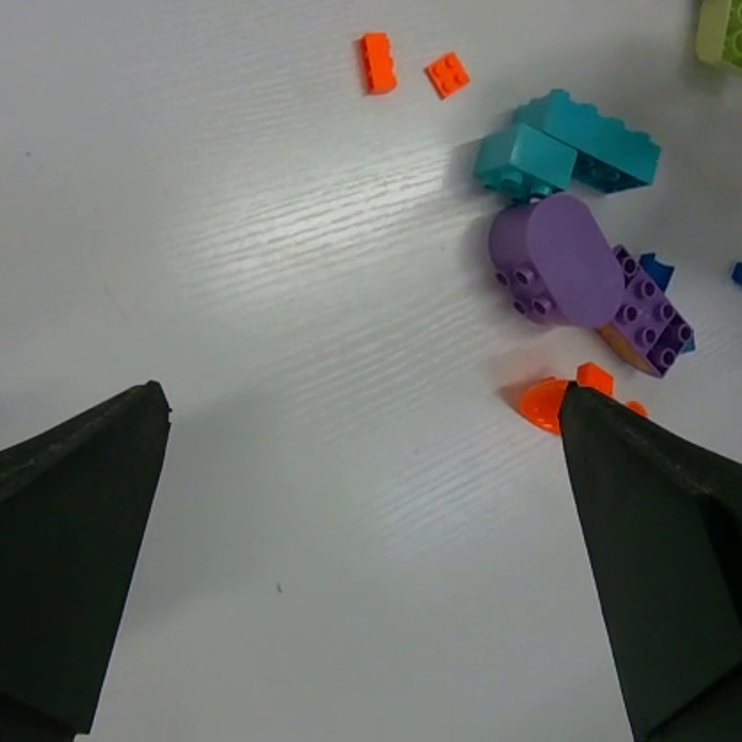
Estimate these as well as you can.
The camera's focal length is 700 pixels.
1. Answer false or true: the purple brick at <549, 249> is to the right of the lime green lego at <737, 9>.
false
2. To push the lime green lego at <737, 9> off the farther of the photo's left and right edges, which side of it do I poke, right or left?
right
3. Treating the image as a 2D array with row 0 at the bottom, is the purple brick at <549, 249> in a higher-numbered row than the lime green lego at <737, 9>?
no
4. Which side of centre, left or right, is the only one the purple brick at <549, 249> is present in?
right
